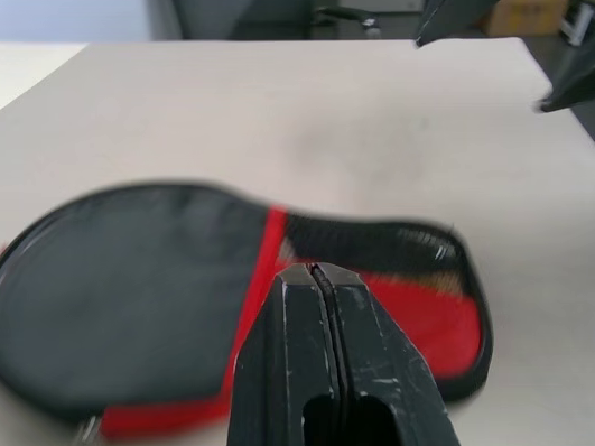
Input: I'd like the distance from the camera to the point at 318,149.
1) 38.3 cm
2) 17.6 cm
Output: 1
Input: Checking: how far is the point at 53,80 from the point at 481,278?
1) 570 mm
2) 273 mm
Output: 1
